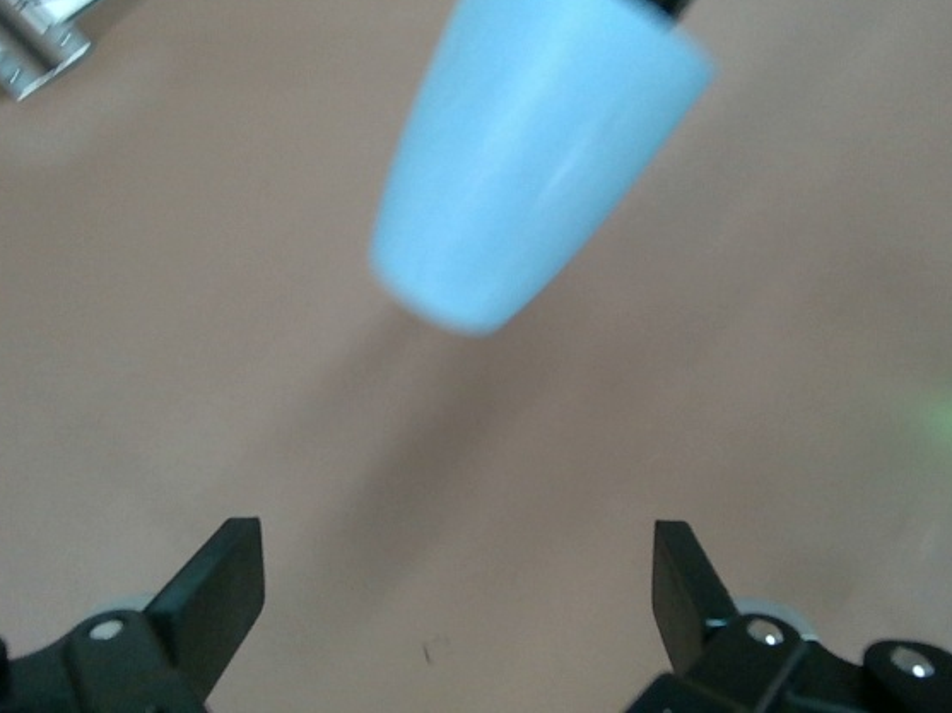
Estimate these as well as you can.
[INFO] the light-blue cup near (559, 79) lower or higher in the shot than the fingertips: higher
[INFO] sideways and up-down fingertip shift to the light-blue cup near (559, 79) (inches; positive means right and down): 1.4, -5.7
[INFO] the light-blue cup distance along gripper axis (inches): 4.6
